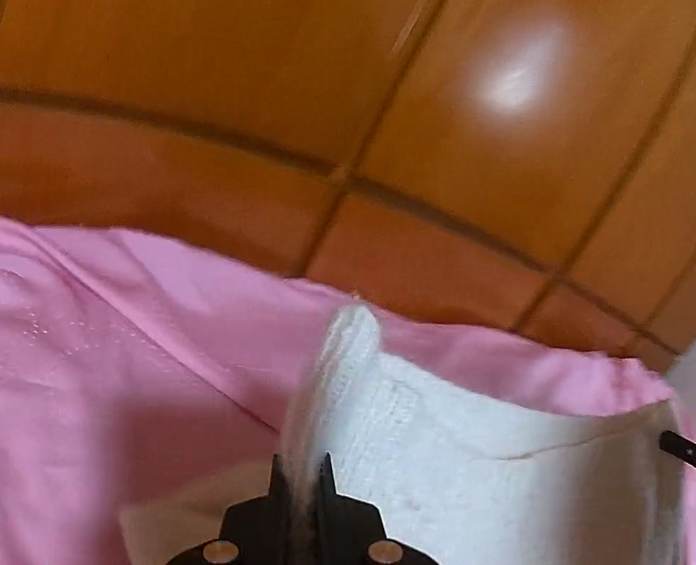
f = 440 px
What depth would a depth sensor at the camera report for pixel (298, 351) (m)? -> 0.390
How far off is pixel (388, 320) from whoever took this picture (m)? -> 0.540
Let me know the depth of pixel (184, 171). (Unit: m) -> 0.408
